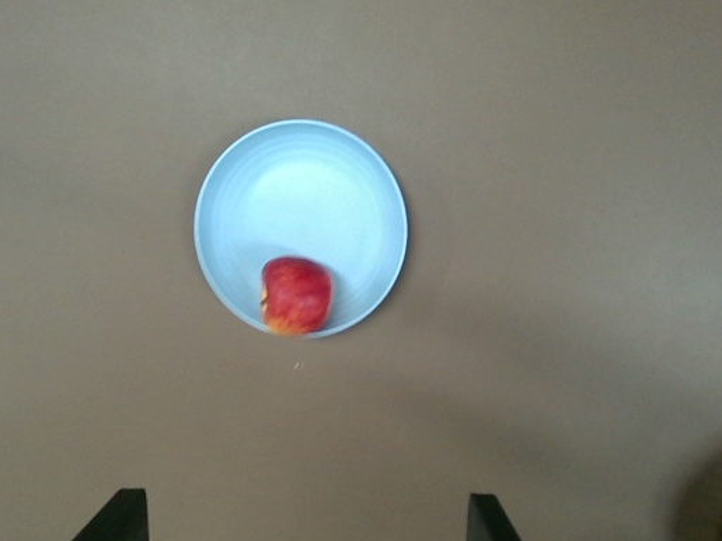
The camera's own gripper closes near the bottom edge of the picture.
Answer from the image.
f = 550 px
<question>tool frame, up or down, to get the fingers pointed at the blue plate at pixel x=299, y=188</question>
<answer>Up</answer>
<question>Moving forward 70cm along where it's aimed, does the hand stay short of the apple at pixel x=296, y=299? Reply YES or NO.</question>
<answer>NO</answer>
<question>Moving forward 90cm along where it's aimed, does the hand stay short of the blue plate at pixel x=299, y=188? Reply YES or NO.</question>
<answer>NO</answer>
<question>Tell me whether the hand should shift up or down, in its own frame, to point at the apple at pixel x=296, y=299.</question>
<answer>Up</answer>
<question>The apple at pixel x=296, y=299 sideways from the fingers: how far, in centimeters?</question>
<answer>Left 3.0cm</answer>
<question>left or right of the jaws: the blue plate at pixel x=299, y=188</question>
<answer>Left</answer>
